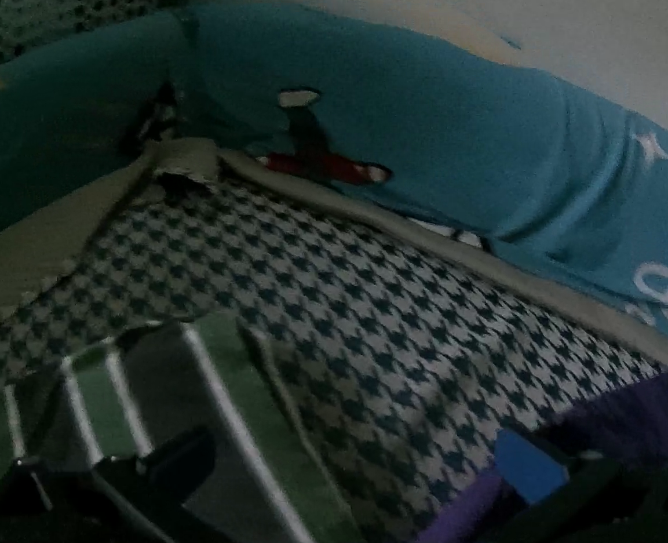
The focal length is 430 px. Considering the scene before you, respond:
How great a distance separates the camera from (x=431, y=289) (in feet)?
1.10

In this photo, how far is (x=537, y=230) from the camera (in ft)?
1.16

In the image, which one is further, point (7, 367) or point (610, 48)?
point (610, 48)

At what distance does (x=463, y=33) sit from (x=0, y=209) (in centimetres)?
47.7

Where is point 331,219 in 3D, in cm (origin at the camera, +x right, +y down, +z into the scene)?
(-0.3, -4.7, 39.2)

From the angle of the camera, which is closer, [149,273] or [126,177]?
[149,273]

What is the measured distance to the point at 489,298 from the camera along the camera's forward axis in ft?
1.11

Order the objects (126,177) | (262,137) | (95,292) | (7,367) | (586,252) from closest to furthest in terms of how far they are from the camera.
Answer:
(7,367)
(95,292)
(586,252)
(126,177)
(262,137)

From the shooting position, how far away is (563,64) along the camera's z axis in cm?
35.7

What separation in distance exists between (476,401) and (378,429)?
0.07 m

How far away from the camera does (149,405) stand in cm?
19.7

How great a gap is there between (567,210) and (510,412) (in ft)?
0.62

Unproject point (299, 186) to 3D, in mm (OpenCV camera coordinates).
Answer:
(-33, -82, 408)

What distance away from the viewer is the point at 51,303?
280mm

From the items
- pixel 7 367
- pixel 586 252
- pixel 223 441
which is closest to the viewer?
pixel 223 441

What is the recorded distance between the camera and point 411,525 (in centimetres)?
20.3

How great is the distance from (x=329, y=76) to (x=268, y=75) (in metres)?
0.07

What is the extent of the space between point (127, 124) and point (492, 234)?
15.05 inches

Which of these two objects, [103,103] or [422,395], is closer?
[422,395]

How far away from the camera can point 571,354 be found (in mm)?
300

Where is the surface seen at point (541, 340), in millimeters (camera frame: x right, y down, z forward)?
(163, 51, 308)

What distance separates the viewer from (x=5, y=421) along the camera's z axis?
0.597 feet

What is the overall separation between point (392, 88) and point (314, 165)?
110 millimetres
